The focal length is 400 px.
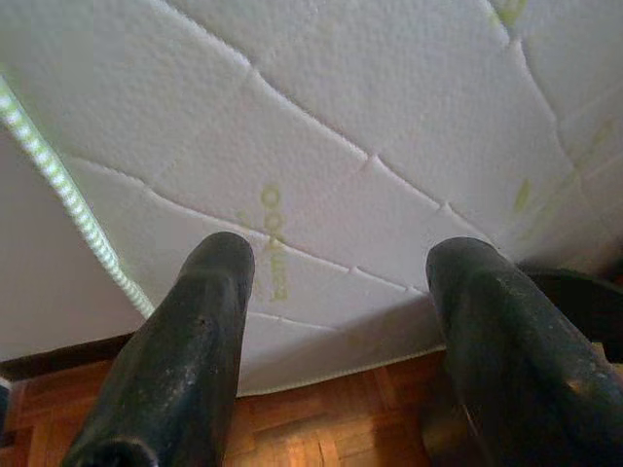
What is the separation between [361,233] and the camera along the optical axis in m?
0.318

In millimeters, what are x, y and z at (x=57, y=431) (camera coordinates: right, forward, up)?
(-424, 648, -327)

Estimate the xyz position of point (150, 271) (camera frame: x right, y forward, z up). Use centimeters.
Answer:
(-12.2, 29.2, -2.9)

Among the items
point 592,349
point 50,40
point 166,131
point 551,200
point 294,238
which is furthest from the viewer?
point 551,200

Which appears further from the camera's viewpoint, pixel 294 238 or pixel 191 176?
pixel 294 238

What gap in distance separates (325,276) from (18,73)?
0.263m

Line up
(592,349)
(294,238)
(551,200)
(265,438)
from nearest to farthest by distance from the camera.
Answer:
(592,349) < (294,238) < (551,200) < (265,438)

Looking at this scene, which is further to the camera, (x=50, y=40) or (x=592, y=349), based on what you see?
(x=50, y=40)

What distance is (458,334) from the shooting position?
0.276 ft

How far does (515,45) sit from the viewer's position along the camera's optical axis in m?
0.210

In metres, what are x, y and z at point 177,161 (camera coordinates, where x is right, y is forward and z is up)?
(-0.075, 0.216, 0.040)

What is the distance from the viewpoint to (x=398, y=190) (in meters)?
0.284

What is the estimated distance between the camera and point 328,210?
283 millimetres

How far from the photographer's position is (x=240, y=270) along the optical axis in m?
0.089

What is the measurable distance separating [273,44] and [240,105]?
0.035 metres

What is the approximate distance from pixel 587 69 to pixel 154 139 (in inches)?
10.01

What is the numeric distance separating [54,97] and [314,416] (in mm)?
616

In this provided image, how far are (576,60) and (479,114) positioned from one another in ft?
0.195

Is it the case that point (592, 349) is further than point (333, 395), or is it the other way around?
point (333, 395)

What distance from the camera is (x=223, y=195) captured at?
0.246 metres

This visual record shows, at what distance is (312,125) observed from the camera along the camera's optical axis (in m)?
0.218

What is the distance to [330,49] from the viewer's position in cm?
18.5

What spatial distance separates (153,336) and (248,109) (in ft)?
0.525
